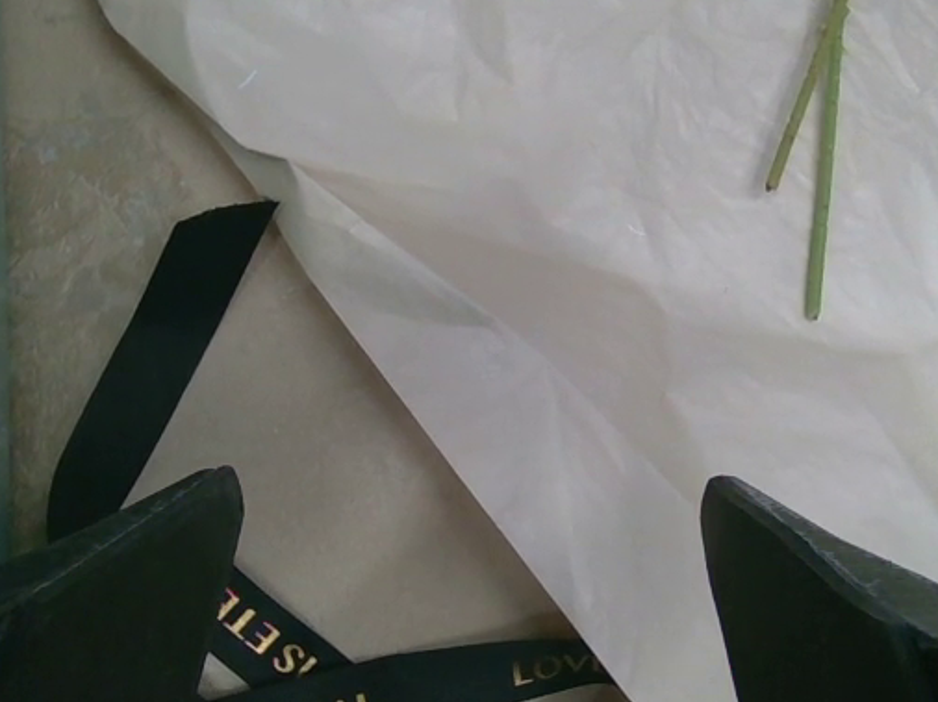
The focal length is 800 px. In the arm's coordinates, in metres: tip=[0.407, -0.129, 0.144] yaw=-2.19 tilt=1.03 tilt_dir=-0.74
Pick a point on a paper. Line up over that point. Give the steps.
Paper: at (507, 75)
Spot straight below the gripper: (407, 495)
Offset right in the picture ≈ 0.033 m
Offset up in the picture ≈ 0.157 m
Picture right, in the arm's axes = (cos(yaw), sin(yaw)) = (cos(-2.19), sin(-2.19)) = (-0.580, -0.814)
Picture up, in the arm's axes = (-sin(yaw), cos(yaw)) = (0.814, -0.580)
Move = offset right * picture right + offset up * picture up = 0.033 * (-0.580, -0.814) + 0.157 * (0.814, -0.580) = (0.109, -0.118) m
Target = tip + move = (0.407, -0.129) + (0.109, -0.118) = (0.516, -0.247) m
Length of the move = sqrt(0.109^2 + (-0.118)^2) = 0.161 m
Lined up before the move (within 0.02 m)? 0.161 >= 0.02, so no
